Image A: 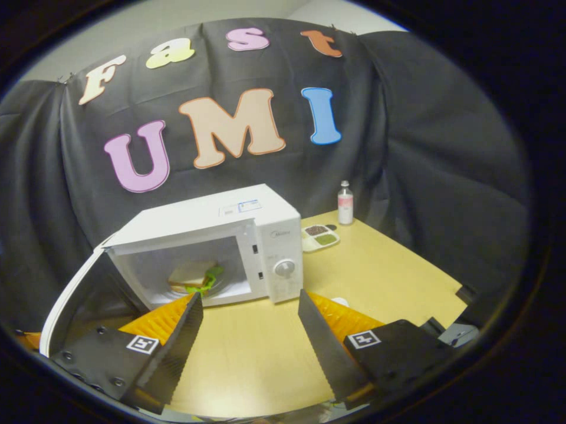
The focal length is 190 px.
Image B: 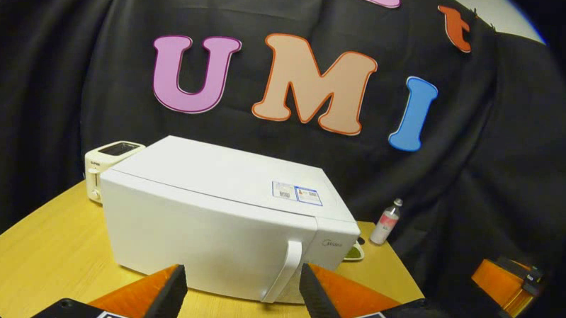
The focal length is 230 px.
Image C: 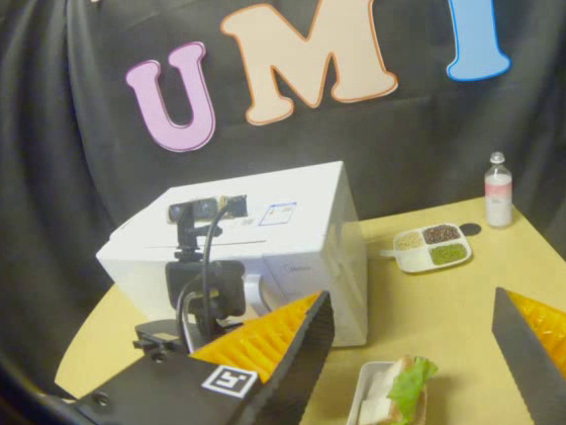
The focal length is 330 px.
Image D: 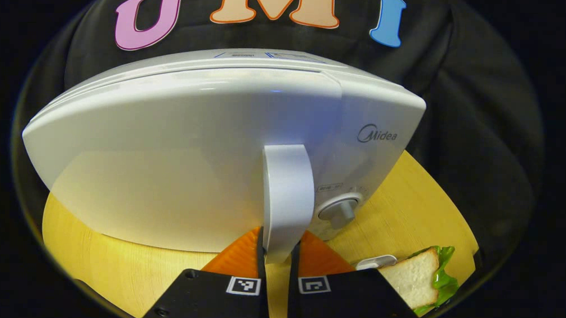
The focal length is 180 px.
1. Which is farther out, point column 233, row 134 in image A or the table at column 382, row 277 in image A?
point column 233, row 134 in image A
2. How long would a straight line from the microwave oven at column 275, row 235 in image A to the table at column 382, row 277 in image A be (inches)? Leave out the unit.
13.9
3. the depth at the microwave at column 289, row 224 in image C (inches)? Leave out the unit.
17.7
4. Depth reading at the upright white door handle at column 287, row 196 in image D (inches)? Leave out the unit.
2.8
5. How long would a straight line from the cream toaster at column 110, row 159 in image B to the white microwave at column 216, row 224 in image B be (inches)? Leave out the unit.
17.8
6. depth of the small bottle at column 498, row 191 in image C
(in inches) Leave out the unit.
21.9
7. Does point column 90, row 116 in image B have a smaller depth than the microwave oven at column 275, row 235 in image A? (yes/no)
No.
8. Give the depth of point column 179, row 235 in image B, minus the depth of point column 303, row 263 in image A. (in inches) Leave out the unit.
-11.1
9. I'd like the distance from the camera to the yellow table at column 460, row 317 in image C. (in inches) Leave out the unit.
18.1
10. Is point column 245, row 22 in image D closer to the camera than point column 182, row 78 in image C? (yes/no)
Yes.
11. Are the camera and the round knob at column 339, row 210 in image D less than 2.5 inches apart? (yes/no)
No.
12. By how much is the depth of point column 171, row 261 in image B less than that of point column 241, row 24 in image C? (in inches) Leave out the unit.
13.5
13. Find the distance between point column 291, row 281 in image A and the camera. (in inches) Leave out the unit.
15.4
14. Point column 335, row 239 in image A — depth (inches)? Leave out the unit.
25.7
